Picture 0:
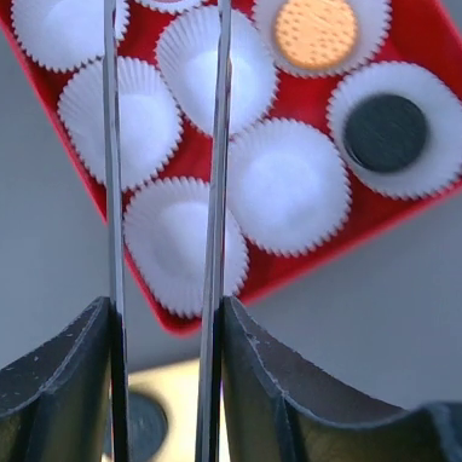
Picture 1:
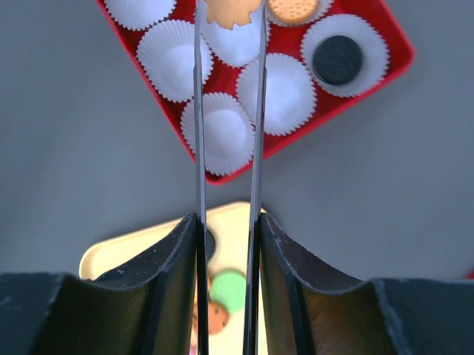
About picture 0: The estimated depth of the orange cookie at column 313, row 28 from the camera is 28.0 centimetres.
